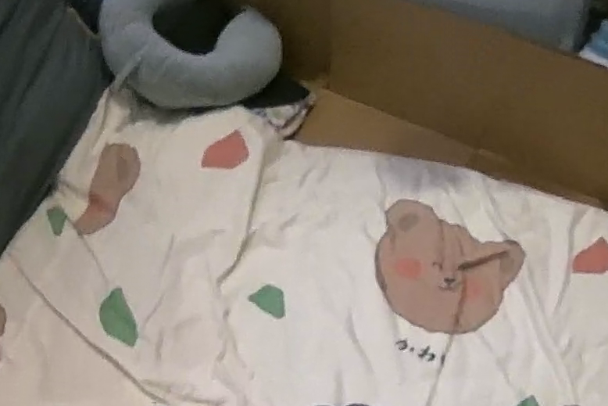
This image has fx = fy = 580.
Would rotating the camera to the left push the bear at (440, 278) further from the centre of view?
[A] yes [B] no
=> [A]
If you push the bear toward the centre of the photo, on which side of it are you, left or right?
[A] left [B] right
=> [B]
